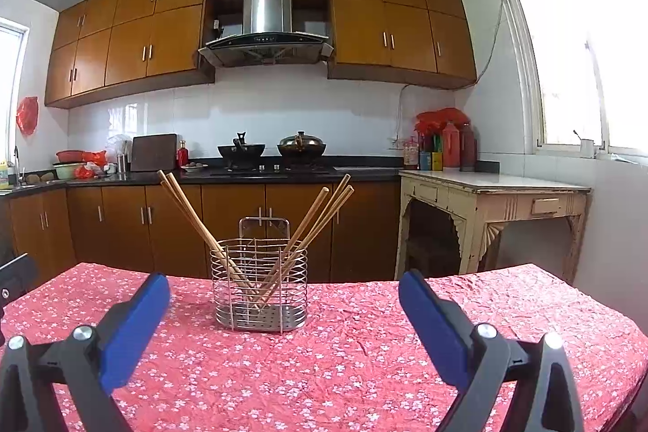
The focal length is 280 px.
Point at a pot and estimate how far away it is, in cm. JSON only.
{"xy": [302, 149], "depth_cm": 167.1}
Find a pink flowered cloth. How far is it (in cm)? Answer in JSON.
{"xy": [335, 403], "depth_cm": 23.8}
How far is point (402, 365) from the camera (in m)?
0.29
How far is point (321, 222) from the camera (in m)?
0.39
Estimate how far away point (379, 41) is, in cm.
154.6
